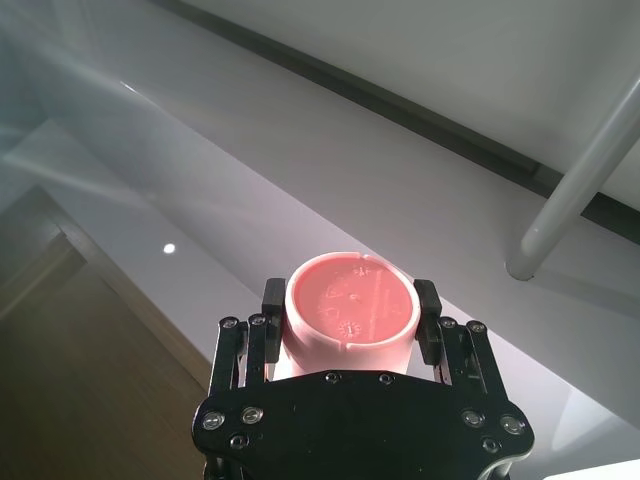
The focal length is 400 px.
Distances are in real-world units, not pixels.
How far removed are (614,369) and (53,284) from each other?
160.2cm

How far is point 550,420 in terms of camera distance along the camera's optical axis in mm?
631

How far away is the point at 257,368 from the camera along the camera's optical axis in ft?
0.440

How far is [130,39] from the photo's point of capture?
46.75 inches

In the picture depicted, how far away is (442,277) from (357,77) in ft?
2.042

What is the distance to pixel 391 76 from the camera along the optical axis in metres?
0.892

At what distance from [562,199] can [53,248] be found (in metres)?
1.615

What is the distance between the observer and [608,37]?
1.951 feet

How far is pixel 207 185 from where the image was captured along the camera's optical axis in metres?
1.010

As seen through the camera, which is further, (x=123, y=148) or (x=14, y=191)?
(x=14, y=191)

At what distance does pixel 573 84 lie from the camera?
65.7 centimetres

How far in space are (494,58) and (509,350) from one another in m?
0.518

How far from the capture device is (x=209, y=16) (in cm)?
132.6

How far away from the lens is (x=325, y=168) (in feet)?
2.741

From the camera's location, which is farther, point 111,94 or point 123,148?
point 123,148

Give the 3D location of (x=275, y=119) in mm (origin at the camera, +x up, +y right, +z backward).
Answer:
(299, -112, -942)

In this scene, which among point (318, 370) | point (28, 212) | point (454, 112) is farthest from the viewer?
point (28, 212)

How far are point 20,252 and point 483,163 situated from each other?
1.599 metres

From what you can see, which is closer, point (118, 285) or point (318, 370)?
point (318, 370)

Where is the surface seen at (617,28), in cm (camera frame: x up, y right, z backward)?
(32.1, 43.9, -58.2)

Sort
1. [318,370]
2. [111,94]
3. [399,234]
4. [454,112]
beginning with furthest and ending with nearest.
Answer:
[111,94], [454,112], [399,234], [318,370]

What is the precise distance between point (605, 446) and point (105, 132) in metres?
1.517

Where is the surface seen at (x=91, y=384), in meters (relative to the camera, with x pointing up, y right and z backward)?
(-0.433, -0.713, -1.206)
